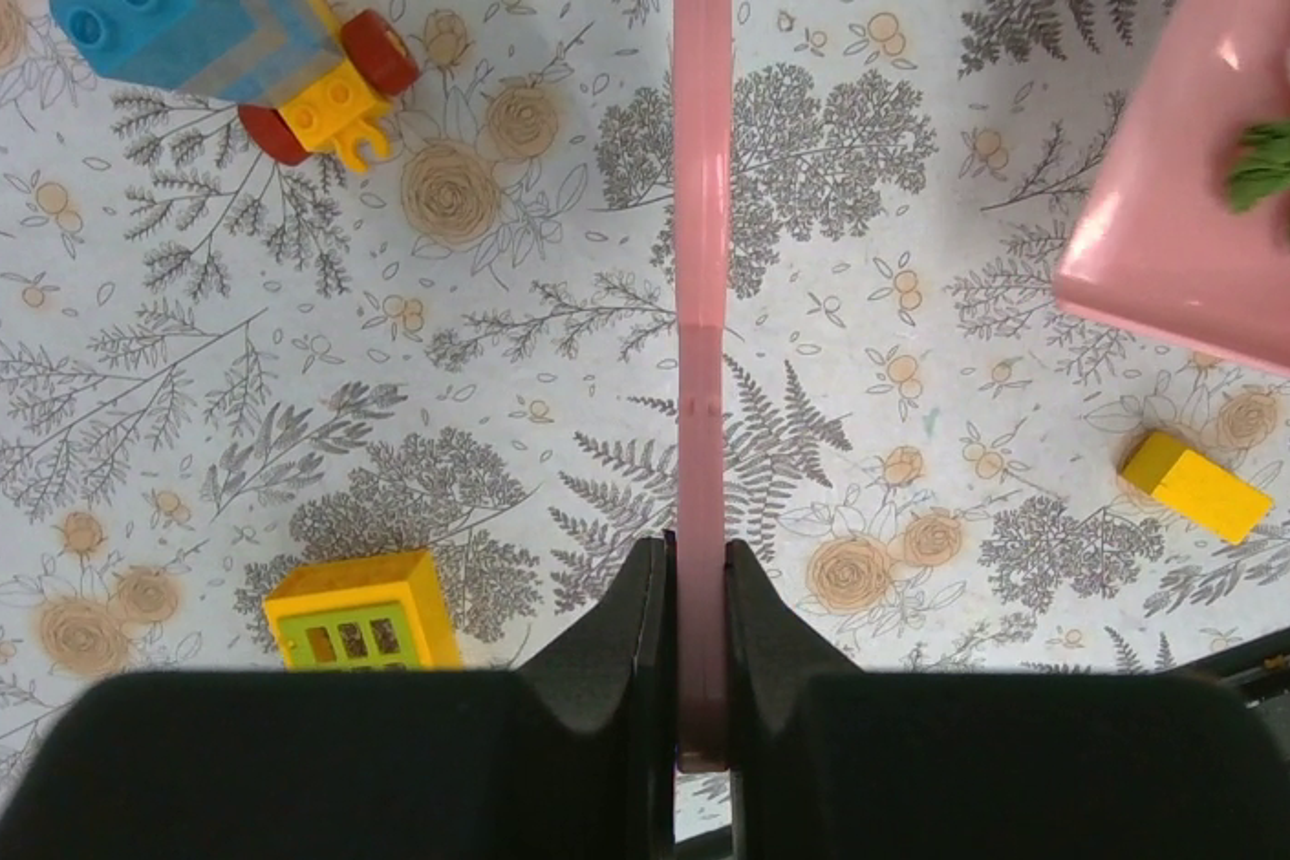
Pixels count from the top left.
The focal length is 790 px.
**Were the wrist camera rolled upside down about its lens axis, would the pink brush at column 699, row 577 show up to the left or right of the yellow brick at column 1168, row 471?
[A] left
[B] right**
B

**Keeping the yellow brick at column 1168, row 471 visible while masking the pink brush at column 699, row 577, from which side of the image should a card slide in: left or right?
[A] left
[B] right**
A

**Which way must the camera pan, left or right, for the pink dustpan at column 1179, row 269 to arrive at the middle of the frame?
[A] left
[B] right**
B

